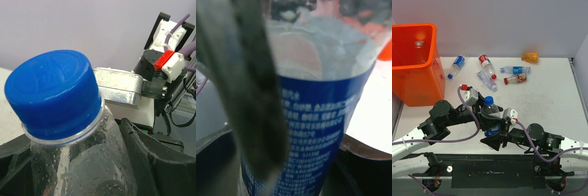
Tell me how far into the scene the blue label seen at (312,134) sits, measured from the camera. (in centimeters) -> 7 cm
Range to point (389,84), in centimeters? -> 47 cm
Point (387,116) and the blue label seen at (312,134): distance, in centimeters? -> 41 cm
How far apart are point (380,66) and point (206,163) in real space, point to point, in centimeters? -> 54 cm
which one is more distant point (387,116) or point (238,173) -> point (387,116)
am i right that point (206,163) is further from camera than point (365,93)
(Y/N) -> N
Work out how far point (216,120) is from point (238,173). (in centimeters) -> 48 cm
